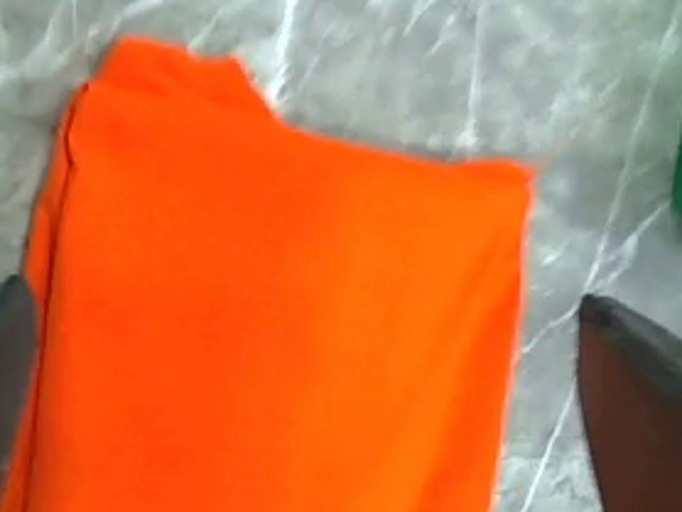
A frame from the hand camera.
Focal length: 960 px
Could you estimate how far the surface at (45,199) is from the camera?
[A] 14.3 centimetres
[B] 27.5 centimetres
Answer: [B] 27.5 centimetres
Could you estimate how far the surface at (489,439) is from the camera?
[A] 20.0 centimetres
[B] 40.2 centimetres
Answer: [B] 40.2 centimetres
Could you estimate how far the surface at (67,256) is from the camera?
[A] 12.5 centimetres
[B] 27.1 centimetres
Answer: [B] 27.1 centimetres
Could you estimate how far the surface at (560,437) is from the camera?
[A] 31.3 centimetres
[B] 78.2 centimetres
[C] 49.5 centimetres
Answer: [C] 49.5 centimetres
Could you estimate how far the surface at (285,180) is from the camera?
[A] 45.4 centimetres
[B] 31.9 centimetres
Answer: [B] 31.9 centimetres
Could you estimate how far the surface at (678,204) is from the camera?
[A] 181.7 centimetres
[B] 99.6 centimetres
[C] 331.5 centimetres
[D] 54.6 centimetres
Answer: [D] 54.6 centimetres
